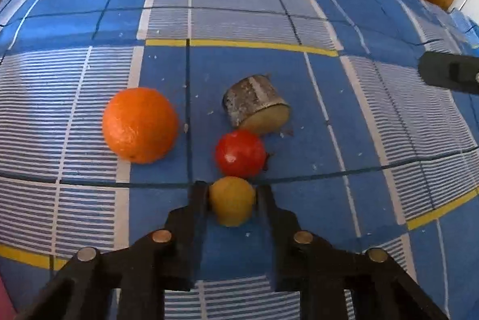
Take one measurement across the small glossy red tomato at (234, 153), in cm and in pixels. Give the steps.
True size: about 2.6 cm
Opposite edges: (215, 153), (265, 153)
Apparent size = 265 - 215 = 50 px
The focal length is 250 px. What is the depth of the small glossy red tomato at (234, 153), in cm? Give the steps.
Depth = focal length * true size / apparent size = 250 * 2.6 / 50 = 13.0 cm
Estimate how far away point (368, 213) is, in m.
0.134
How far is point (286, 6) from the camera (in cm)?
23.1
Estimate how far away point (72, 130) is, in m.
0.132
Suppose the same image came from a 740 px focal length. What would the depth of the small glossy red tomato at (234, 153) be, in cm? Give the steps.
Depth = focal length * true size / apparent size = 740 * 2.6 / 50 = 38.5 cm
